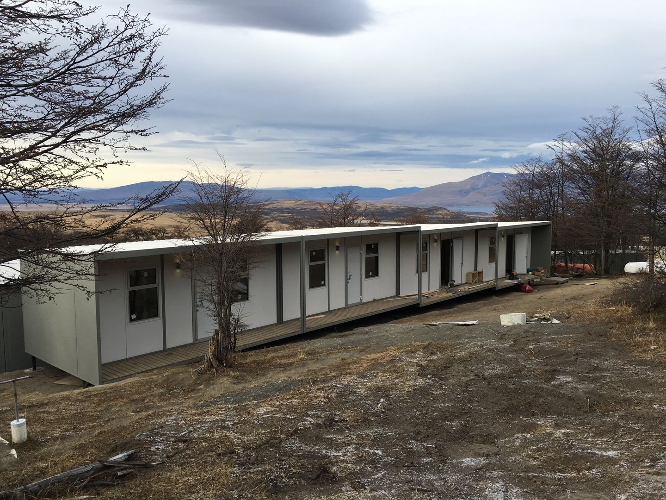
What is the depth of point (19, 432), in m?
5.383
